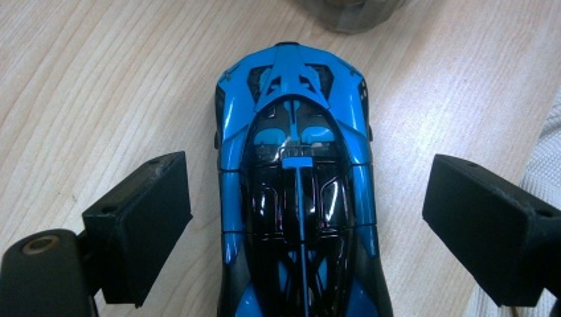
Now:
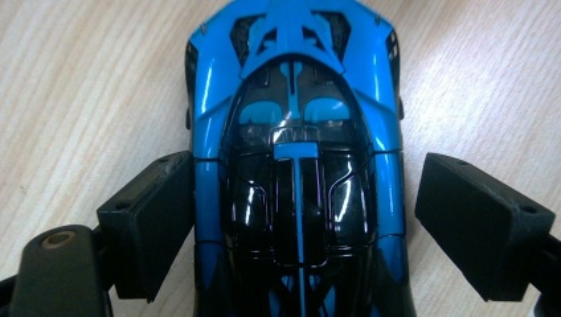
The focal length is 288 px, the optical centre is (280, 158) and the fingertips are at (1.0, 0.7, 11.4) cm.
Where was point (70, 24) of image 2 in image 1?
[117, 69]
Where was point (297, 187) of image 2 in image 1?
[299, 187]
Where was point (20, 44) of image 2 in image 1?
[76, 82]
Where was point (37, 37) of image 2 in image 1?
[90, 78]
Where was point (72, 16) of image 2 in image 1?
[118, 62]
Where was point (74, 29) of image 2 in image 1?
[120, 73]
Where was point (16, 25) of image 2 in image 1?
[73, 69]
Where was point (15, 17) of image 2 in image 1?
[72, 62]
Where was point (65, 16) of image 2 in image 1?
[112, 62]
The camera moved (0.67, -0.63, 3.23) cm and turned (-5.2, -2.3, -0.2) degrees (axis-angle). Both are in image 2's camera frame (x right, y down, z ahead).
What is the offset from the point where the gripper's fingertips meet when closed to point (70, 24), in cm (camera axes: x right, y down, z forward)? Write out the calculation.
Same point in image 1: (117, 69)
Lens distortion: small
Without the rotation = (117, 69) rotated by (5.2, 2.3, 0.2) degrees = (127, 41)
Shift in x = 127 - 70 = 57 px
Pixels from centre = 127 - 280 = -153 px
Depth = (focal length * move right - pixels from centre * move ahead) / shift = (288 * 0.67 - (-153) * 3.23) / 57 = (192.96 - (-494.19)) / 57 = 687.15 / 57 = 12.1 cm
Right of the camera = (x - centre x) * depth / focal length = (70 - 280) * 12.1 / 288 = -8.8 cm
Down from the camera = (y - centre y) * depth / focal length = (24 - 158) * 12.1 / 288 = -5.6 cm
From the fingertips = (right, down, depth) - fingertips = (-8.8, -5.6, 12.1) - (1.0, 0.7, 11.4) = (-9.8, -6.3, 0.7) cm
Would the fingertips close on that exact spot? no
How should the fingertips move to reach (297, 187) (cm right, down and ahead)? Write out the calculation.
Same point in image 1: (299, 187)
Lens distortion: small
Without the rotation = (299, 187) rotated by (5.2, 2.3, 0.2) degrees = (310, 161)
Shift in y = 161 - 187 = -26 px
Pixels from centre = 161 - 158 = 3 px
Depth = (focal length * move down - pixels from centre * move ahead) / shift = (288 * (-0.63) - 3 * 3.23) / (-26) = (-181.44 - 9.69) / (-26) = -191.13 / (-26) = 7.4 cm
Right of the camera = (x - centre x) * depth / focal length = (297 - 280) * 7.4 / 288 = 0.4 cm
Down from the camera = (y - centre y) * depth / focal length = (187 - 158) * 7.4 / 288 = 0.7 cm
From the fingertips = (right, down, depth) - fingertips = (0.4, 0.7, 7.4) - (1.0, 0.7, 11.4) = (-0.6, 0.0, -4.0) cm
Would the fingertips close on that exact spot? maybe
